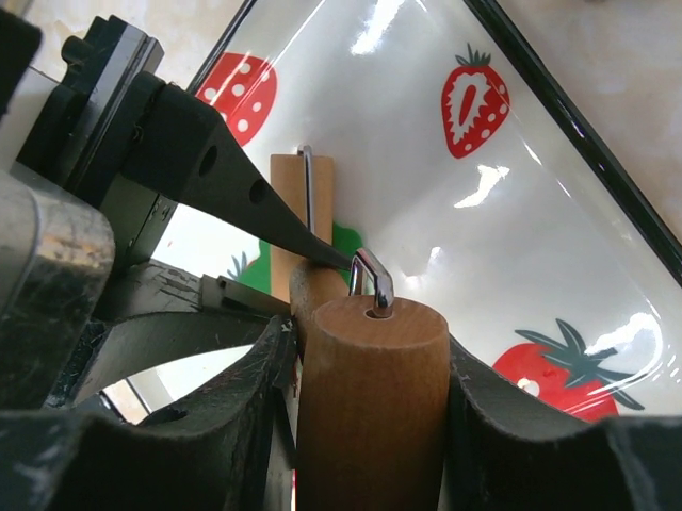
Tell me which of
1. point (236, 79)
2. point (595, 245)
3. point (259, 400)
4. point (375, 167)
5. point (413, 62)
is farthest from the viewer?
point (236, 79)

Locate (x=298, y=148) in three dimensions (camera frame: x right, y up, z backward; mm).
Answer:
(-21, 56, -243)

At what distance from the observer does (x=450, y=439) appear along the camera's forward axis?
86 mm

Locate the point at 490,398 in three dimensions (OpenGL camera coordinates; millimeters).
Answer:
(26, -25, -79)

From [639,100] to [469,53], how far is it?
0.068m

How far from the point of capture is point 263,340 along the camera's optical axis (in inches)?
4.46

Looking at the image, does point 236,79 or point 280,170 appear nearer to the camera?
point 280,170

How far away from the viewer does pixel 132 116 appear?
9.7 centimetres

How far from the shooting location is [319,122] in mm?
233

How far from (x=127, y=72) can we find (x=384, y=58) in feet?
0.439

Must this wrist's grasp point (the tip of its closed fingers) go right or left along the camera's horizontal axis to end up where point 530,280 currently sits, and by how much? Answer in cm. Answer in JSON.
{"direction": "right", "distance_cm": 7.5}

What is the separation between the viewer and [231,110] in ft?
0.856

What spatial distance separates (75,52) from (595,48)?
16.7 cm

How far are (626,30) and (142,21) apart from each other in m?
0.257

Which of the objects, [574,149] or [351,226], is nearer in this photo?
[574,149]

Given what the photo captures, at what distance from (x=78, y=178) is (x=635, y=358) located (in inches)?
8.08

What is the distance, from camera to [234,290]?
184 millimetres

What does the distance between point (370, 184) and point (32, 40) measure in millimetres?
171

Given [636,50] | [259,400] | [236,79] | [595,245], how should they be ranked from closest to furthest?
[259,400], [636,50], [595,245], [236,79]

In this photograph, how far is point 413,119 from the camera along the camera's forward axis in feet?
0.678

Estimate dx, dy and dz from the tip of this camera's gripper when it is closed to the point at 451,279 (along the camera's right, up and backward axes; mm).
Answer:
(45, 10, -69)

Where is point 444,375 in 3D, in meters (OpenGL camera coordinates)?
(0.021, -0.024, -0.089)

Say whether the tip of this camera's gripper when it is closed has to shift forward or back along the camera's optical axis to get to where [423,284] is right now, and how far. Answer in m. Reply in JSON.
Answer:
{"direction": "forward", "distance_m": 0.077}

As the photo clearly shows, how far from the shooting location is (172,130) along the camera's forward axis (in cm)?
9.9

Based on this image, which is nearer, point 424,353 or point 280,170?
point 424,353

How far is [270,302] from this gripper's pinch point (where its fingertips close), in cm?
5.4

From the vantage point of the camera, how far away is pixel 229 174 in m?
0.120
